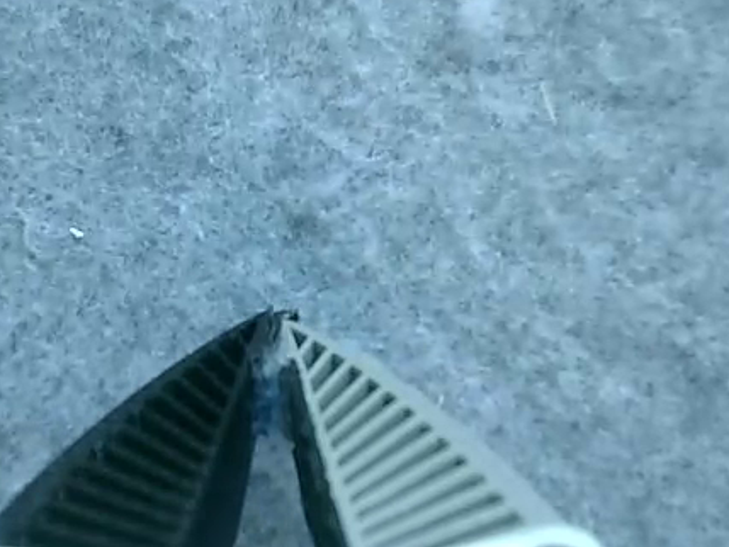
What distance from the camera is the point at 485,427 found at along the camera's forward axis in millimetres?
130

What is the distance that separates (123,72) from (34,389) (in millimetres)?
60

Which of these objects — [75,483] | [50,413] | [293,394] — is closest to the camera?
[75,483]

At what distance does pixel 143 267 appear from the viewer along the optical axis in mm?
134

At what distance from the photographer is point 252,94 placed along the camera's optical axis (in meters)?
0.131

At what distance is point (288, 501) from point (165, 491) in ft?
0.141

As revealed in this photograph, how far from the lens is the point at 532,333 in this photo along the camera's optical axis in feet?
0.424

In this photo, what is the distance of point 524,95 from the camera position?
128 mm

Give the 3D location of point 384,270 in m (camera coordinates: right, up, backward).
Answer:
(0.003, 0.000, -0.130)

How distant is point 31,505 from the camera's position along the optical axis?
0.086m

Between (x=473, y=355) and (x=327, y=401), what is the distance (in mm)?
32

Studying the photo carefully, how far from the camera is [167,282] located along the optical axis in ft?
0.438

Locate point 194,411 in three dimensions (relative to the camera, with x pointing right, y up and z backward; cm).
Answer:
(-2.3, -1.9, -10.6)

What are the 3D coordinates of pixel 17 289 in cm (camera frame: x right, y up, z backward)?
(-6.3, -0.3, -13.7)

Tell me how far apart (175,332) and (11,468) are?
40 millimetres

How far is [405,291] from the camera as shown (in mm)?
130

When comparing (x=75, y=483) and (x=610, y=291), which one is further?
(x=610, y=291)

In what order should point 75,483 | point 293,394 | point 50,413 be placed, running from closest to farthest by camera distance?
1. point 75,483
2. point 293,394
3. point 50,413

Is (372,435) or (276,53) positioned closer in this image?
(372,435)

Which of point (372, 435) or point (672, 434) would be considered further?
point (672, 434)

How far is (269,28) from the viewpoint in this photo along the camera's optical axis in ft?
0.429

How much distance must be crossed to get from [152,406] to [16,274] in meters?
0.050

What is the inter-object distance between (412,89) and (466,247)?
2.8cm
